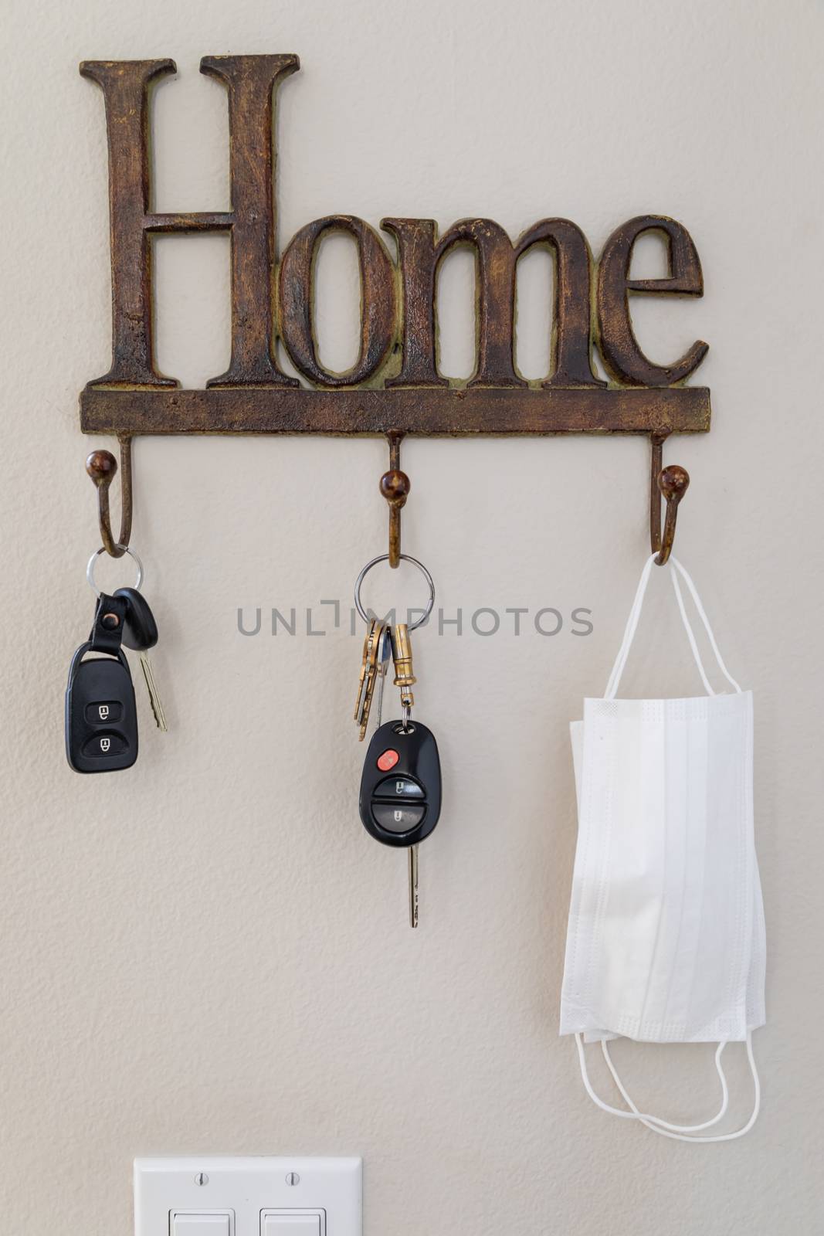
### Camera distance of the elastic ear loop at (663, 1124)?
601 mm from the camera.

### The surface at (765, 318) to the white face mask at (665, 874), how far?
~287 mm

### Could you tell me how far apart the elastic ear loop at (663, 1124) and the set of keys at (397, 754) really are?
About 245 mm, straight-line.

